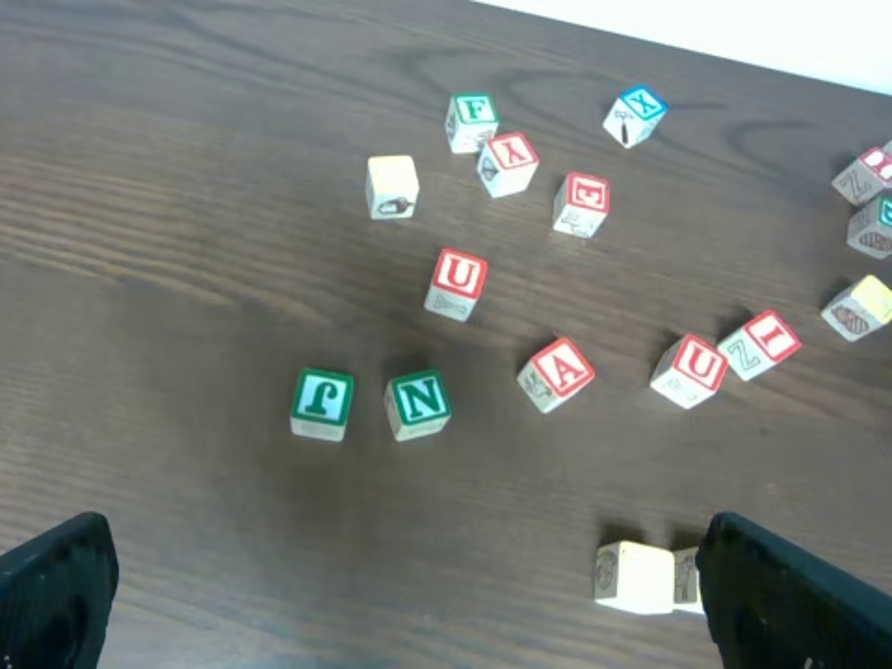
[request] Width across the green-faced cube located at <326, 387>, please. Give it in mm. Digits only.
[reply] 29
